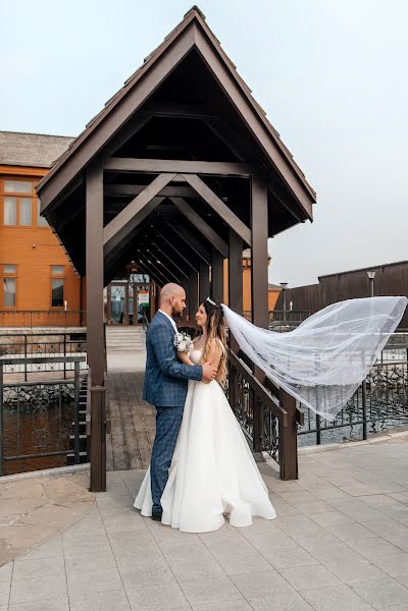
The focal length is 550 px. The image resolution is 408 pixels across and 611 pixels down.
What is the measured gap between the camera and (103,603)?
3148 millimetres

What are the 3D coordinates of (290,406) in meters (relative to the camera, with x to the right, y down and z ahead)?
(0.91, 1.07, 5.81)

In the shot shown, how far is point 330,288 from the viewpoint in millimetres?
36781

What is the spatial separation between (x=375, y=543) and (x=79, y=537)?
2.20m

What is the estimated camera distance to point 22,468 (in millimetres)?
9977

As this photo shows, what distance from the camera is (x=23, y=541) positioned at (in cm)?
407

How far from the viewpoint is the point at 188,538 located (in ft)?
13.6

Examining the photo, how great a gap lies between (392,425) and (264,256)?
7060 mm

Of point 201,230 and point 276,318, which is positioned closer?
point 201,230

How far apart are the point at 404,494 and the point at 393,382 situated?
5.06 meters

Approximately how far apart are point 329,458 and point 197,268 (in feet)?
21.3

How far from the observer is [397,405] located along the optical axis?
923cm

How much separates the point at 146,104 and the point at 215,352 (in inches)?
149

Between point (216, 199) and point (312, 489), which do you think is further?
point (216, 199)

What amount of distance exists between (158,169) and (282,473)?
3.79 m

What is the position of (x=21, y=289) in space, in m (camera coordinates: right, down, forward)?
(-8.37, -0.73, 25.36)

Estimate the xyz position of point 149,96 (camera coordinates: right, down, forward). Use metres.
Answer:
(-0.62, -2.37, 6.23)

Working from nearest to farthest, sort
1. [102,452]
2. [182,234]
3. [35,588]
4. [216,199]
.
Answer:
[35,588] → [102,452] → [216,199] → [182,234]

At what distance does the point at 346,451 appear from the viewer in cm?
695

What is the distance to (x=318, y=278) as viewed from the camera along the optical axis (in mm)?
38406

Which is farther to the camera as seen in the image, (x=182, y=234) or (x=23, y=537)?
(x=182, y=234)

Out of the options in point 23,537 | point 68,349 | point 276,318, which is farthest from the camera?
point 276,318

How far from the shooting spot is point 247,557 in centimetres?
378
